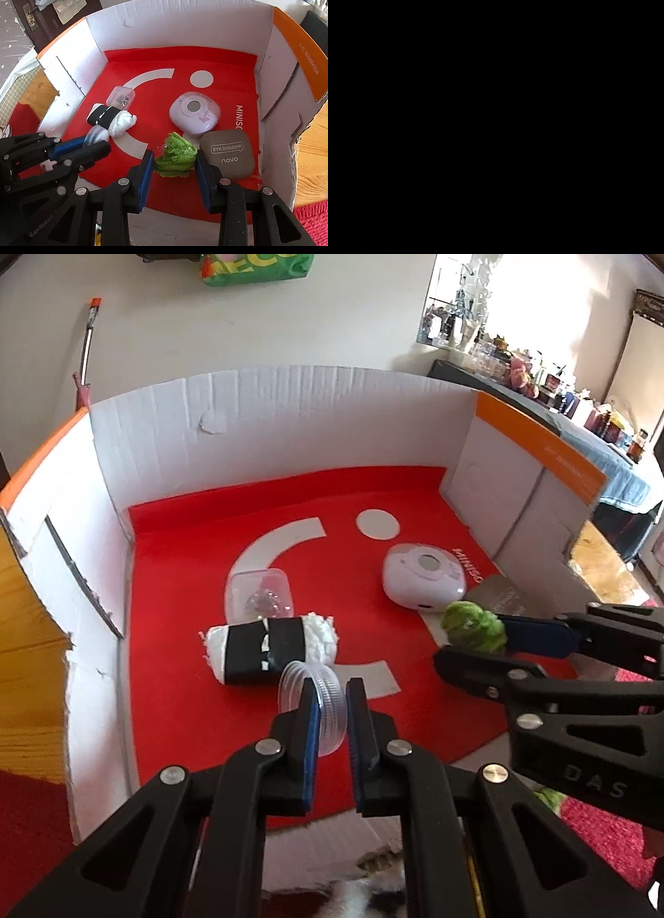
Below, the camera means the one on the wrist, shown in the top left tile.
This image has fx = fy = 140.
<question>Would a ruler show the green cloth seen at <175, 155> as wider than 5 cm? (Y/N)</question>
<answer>N.</answer>
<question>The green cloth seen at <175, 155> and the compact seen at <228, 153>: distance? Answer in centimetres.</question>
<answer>4.6 cm.</answer>
